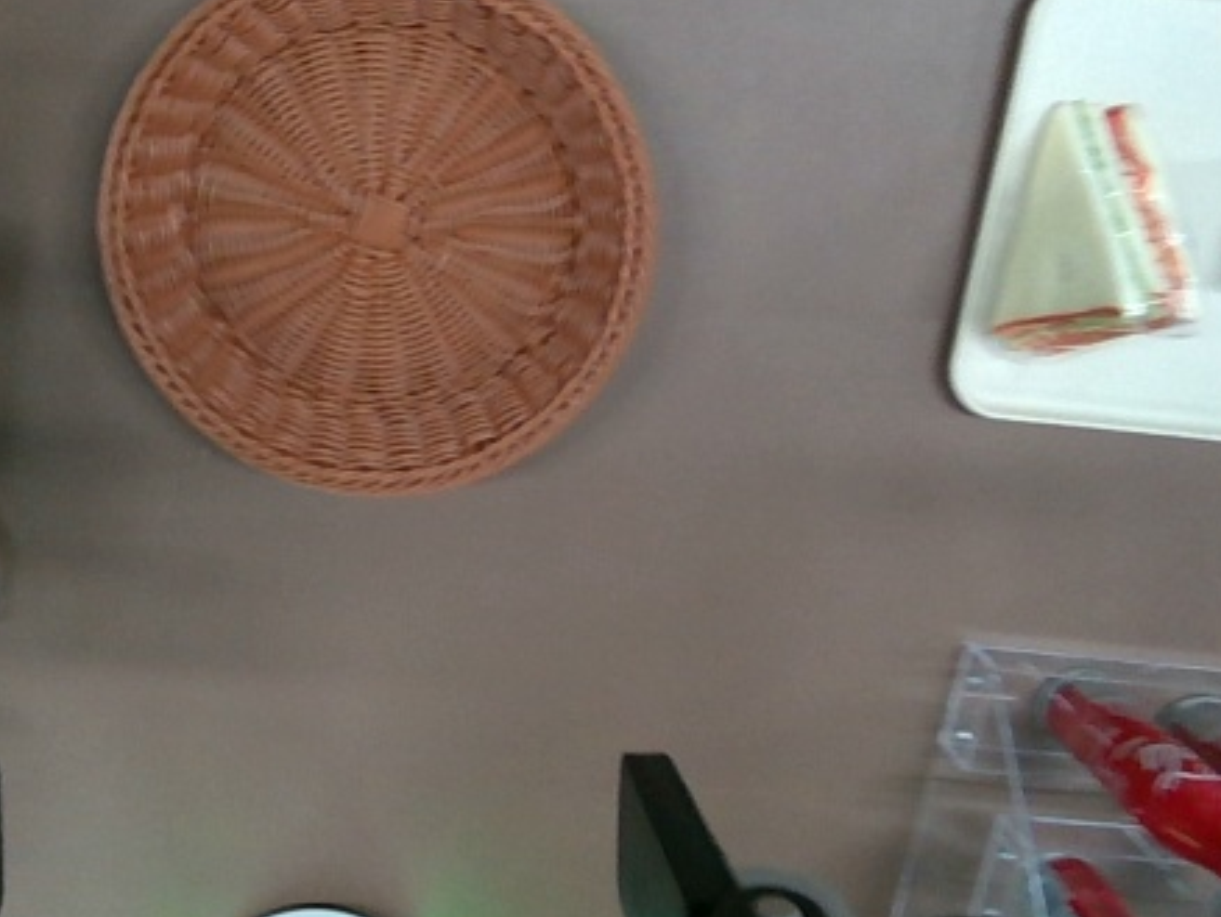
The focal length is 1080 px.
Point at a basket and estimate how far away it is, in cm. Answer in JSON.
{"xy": [380, 199], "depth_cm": 61.0}
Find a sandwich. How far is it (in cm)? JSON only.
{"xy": [1099, 268], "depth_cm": 55.8}
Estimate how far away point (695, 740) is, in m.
0.715
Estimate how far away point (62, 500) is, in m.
0.661
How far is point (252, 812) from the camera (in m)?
0.717
